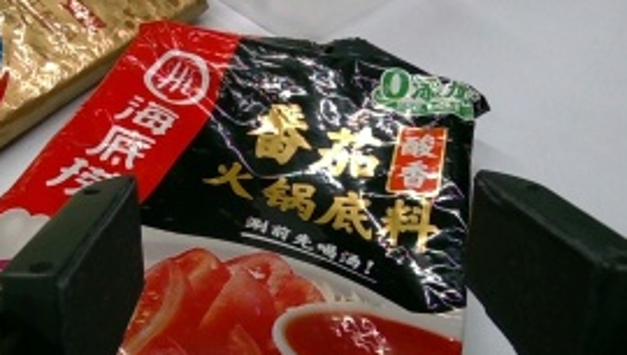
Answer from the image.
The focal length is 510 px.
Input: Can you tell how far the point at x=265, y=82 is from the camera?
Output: 195 millimeters.
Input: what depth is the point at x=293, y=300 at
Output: 133 millimeters.
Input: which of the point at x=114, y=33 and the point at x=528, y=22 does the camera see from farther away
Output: The point at x=528, y=22.
